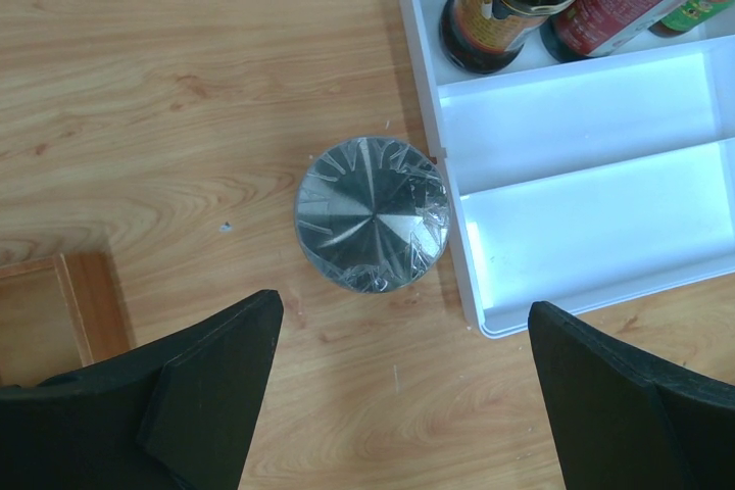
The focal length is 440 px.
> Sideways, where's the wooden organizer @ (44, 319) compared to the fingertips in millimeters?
left: 256
